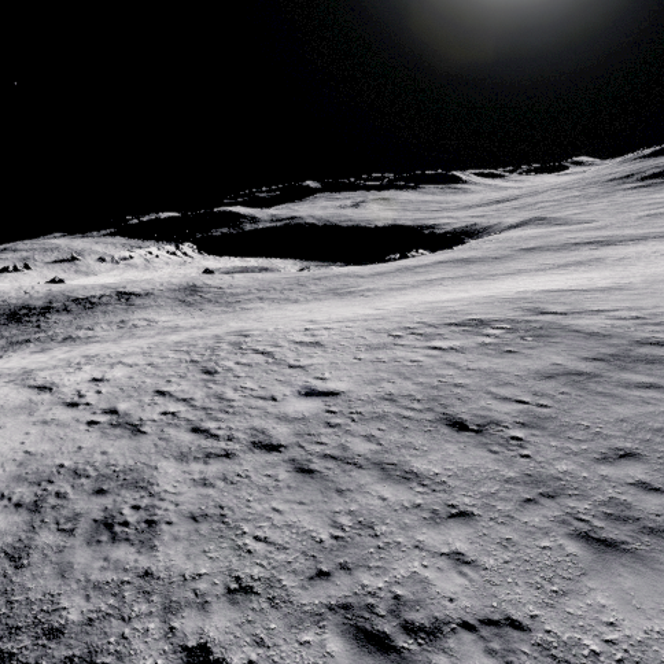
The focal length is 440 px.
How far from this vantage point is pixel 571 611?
21.4 feet

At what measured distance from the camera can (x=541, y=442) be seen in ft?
34.0

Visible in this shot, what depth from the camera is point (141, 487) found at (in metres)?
10.5

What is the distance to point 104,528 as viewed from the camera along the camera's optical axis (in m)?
9.40

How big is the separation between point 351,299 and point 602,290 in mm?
21370

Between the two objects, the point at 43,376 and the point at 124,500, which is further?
the point at 43,376

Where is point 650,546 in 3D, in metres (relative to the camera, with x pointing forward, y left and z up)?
(7.32, -5.20, -3.46)

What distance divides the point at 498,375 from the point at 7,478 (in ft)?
44.7

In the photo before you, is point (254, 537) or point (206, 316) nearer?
point (254, 537)

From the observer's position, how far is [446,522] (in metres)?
8.44

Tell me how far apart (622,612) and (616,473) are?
3.27 meters

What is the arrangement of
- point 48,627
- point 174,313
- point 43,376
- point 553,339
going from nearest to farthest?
point 48,627, point 553,339, point 43,376, point 174,313

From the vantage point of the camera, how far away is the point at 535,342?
16346 millimetres

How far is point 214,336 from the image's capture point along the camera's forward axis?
1032 inches

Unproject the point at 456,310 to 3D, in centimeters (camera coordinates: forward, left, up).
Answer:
(2352, -675, 120)

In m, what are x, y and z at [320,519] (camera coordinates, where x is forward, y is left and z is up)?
(8.95, 0.21, -3.60)

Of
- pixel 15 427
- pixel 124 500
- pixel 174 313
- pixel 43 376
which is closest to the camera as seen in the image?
pixel 124 500

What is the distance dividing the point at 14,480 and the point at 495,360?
14096 millimetres

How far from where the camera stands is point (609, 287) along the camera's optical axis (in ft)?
80.4

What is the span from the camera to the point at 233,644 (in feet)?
22.3

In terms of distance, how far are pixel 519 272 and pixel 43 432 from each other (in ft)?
135

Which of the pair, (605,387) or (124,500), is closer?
(124,500)

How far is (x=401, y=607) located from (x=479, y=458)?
13.3 ft
